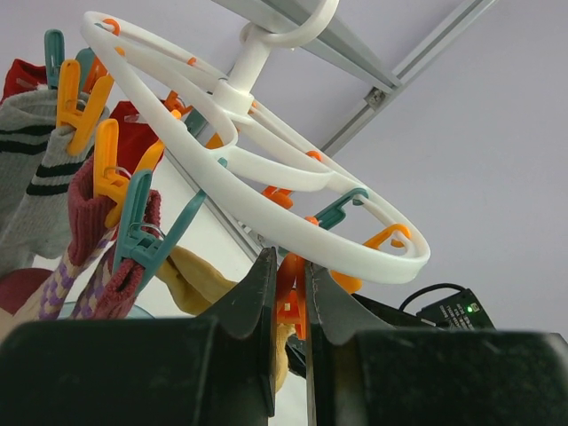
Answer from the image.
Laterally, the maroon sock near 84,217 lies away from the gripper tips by 103 mm left.
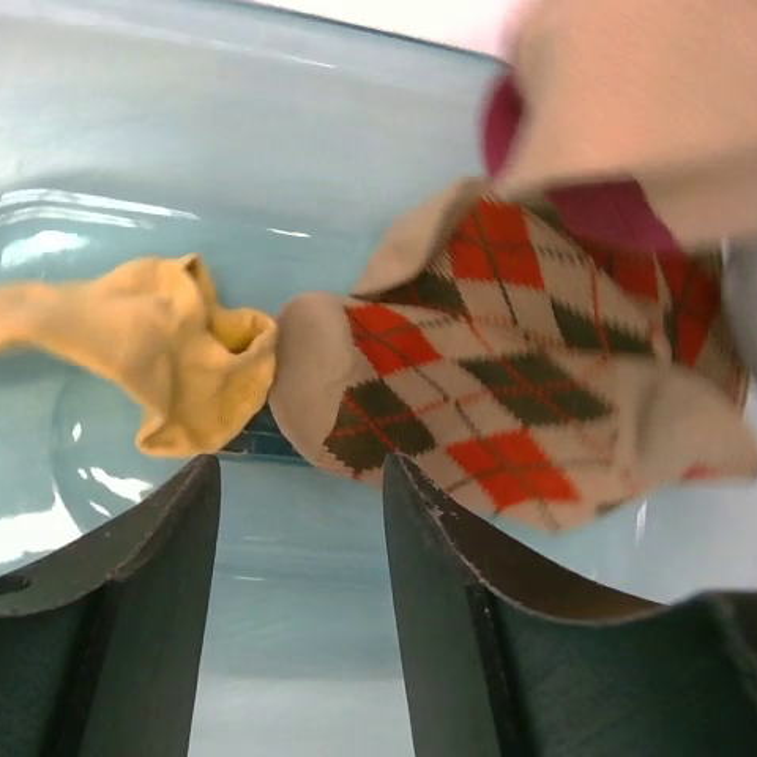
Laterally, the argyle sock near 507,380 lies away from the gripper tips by 79 mm right.
